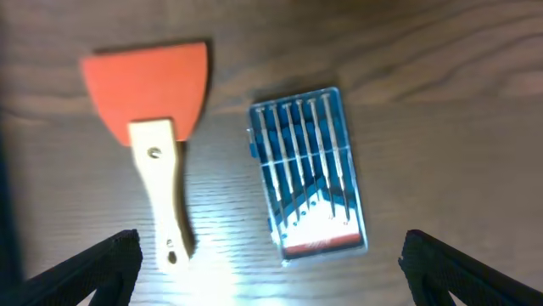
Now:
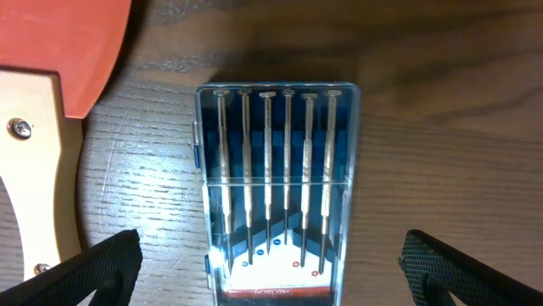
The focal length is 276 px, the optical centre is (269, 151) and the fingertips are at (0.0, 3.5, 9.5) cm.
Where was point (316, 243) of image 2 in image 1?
[339, 197]
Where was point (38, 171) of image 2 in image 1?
[164, 175]
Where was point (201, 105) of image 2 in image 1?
[250, 119]
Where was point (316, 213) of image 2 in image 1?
[334, 175]
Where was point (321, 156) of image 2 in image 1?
[328, 136]
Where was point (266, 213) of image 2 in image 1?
[301, 180]
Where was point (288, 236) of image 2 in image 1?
[319, 195]
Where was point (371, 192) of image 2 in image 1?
[367, 156]
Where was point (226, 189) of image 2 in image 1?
[273, 166]
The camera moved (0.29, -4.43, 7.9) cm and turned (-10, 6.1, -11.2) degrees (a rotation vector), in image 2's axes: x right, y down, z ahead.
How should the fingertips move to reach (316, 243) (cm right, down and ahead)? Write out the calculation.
Same point in image 1: (339, 197)
Lens distortion: small
With the camera's turn undone = (339, 197) rotated by (10, -6.1, 11.2) degrees = (302, 158)
Disparity in y = 158 − 243 = -85 px
Pixels from centre = 158 − 151 = 7 px
Depth = (focal length × move down − pixels from centre × move ahead) ÷ disparity = (276 × (-4.43) − 7 × 7.9) ÷ (-85) = (-1222.68 − 55.3) ÷ (-85) = -1277.98 ÷ (-85) = 15.0 cm
Right of the camera = (x − centre x) × depth ÷ focal length = (316 − 269) × 15.0 ÷ 276 = 2.6 cm
Down from the camera = (y − centre y) × depth ÷ focal length = (243 − 151) × 15.0 ÷ 276 = 5.0 cm
From the fingertips = (right, down, depth) − fingertips = (2.6, 5.0, 15.0) − (0.0, 3.5, 9.5) = (2.6, 1.5, 5.5) cm
Would closing now pinch that exact spot? no
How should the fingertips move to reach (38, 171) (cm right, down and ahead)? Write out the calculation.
Same point in image 1: (164, 175)
Lens distortion: small
With the camera's turn undone = (164, 175) rotated by (10, -6.1, 11.2) degrees = (130, 102)
Disparity in x = 130 − 38 = 92 px
Pixels from centre = 130 − 269 = -139 px
Depth = (focal length × move right − pixels from centre × move ahead) ÷ disparity = (276 × 0.29 − (-139) × 7.9) ÷ 92 = (80.04 − (-1098.1)) ÷ 92 = 1178.14 ÷ 92 = 12.8 cm
Right of the camera = (x − centre x) × depth ÷ focal length = (38 − 269) × 12.8 ÷ 276 = -10.7 cm
Down from the camera = (y − centre y) × depth ÷ focal length = (171 − 151) × 12.8 ÷ 276 = 0.9 cm
From the fingertips = (right, down, depth) − fingertips = (-10.7, 0.9, 12.8) − (0.0, 3.5, 9.5) = (-10.7, -2.6, 3.3) cm
Would closing now pinch that exact spot? no
